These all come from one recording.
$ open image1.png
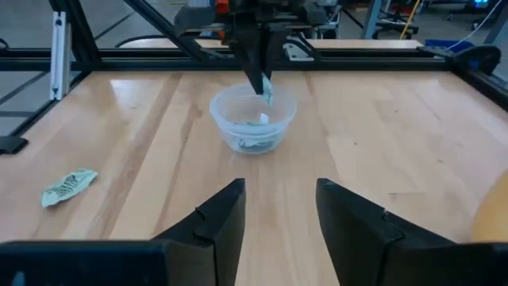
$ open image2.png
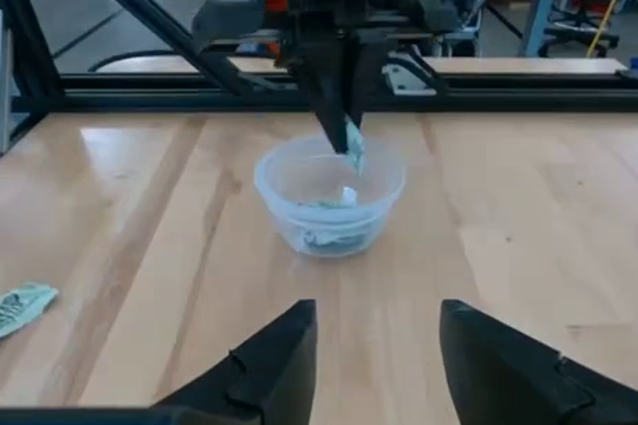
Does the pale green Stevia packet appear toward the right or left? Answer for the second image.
left
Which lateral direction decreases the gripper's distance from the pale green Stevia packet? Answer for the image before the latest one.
left
